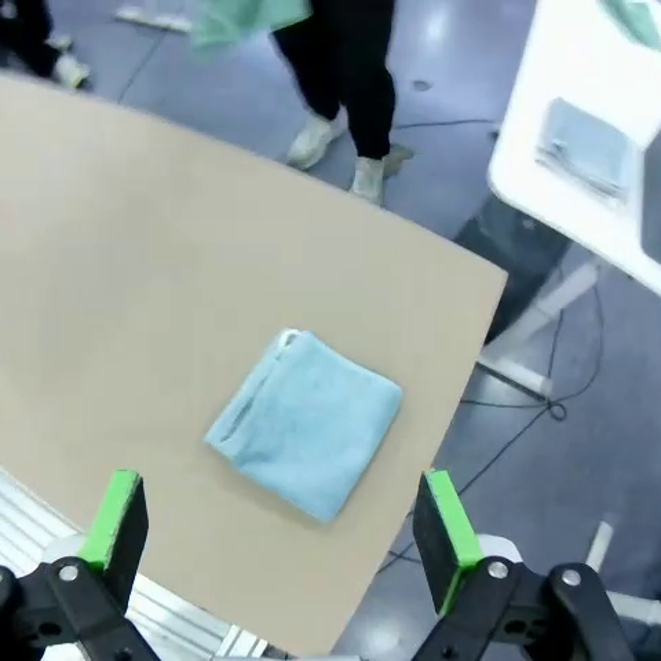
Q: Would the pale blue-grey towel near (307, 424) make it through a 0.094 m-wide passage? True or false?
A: false
